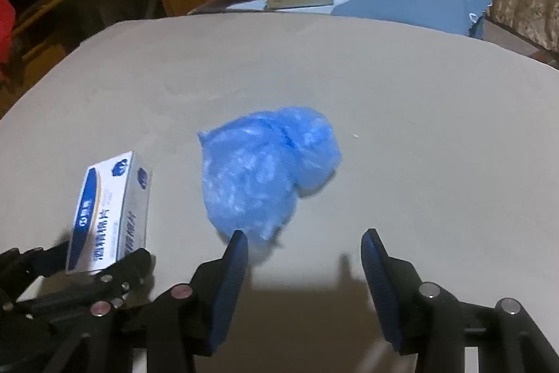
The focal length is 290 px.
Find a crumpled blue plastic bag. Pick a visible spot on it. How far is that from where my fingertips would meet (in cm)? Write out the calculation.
Where the fingertips would meet: at (307, 241), depth ≈ 12.9 cm
Crumpled blue plastic bag: at (264, 176), depth ≈ 15.5 cm
Forward = object depth - fingertip depth = 15.5 - 12.9 = 2.6 cm
Right of the fingertips ≈ -2.3 cm
Down from the fingertips ≈ -2.9 cm
Straight-line distance = √(forward² + right² + down²) = √(2.6² + (-2.3)² + (-2.9)²) = 4.5 cm
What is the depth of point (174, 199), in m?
0.208
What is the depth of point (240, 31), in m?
0.417
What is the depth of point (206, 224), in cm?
18.9
